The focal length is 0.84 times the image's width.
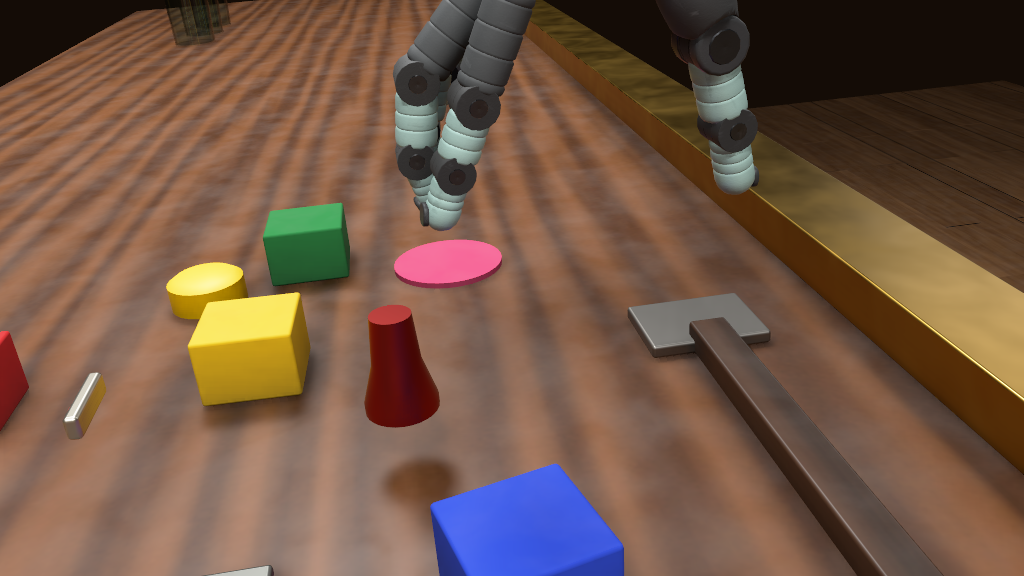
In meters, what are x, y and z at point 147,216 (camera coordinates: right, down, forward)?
(-0.334, -0.065, 0.794)

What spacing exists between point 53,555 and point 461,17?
295mm

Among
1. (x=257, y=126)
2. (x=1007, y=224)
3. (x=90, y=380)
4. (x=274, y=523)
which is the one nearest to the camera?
(x=90, y=380)

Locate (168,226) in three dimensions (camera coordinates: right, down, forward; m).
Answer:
(-0.303, -0.054, 0.766)

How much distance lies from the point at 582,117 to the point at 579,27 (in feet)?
1.394

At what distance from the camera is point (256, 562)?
14.65 inches

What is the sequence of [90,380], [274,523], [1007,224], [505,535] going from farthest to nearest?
[1007,224], [274,523], [90,380], [505,535]

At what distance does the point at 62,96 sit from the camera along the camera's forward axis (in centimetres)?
133.4

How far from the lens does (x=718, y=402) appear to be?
45.8cm

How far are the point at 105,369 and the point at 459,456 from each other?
9.90 inches

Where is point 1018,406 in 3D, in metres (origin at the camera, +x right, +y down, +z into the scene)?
(0.225, 0.053, 0.385)

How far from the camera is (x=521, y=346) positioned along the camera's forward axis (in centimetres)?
52.7

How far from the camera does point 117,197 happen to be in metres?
0.852

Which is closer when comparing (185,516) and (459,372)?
(185,516)

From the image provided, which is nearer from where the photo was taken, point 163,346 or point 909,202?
point 163,346

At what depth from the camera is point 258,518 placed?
0.398 m

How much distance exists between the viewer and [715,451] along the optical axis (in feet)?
1.378

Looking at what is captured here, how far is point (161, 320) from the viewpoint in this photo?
594mm

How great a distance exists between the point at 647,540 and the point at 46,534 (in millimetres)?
273

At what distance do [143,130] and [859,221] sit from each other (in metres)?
0.884

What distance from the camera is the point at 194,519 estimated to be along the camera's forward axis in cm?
40.1

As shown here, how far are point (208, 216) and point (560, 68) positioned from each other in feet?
2.125

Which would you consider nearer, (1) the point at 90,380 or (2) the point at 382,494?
(1) the point at 90,380
